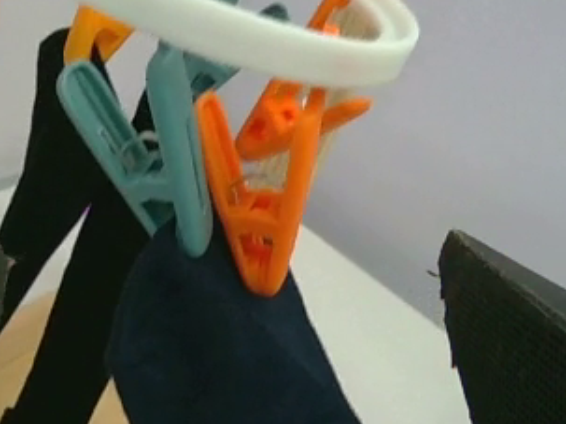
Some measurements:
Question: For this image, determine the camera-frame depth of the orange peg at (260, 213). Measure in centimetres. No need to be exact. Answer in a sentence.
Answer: Measured from the camera, the orange peg at (260, 213) is 19 centimetres away.

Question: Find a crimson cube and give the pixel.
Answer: I don't see a crimson cube.

